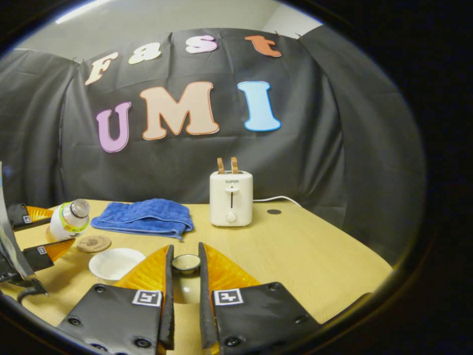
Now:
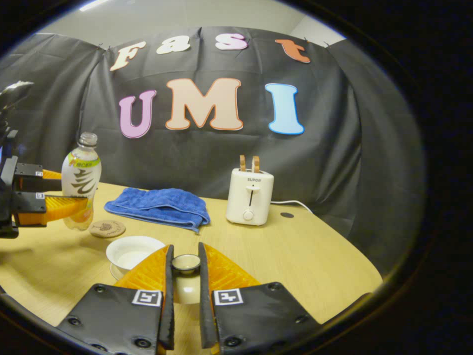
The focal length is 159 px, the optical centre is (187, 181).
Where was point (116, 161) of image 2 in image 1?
[99, 177]
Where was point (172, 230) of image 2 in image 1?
[156, 240]
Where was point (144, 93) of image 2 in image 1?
[119, 106]
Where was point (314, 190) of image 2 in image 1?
[300, 182]
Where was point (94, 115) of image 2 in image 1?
[73, 132]
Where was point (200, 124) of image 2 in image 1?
[176, 131]
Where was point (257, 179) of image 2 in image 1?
[235, 180]
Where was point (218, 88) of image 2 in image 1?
[190, 93]
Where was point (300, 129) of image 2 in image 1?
[277, 124]
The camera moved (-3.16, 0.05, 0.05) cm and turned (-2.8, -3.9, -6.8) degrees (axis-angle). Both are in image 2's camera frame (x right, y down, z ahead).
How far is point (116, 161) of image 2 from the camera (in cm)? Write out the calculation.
Match in image 1: (99, 177)
Lens distortion: too large to triangulate
Depth by eye ≈ 92.0 cm
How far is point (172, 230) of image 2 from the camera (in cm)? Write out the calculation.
Match in image 1: (156, 240)
Lens distortion: too large to triangulate
Depth by eye ≈ 39.1 cm
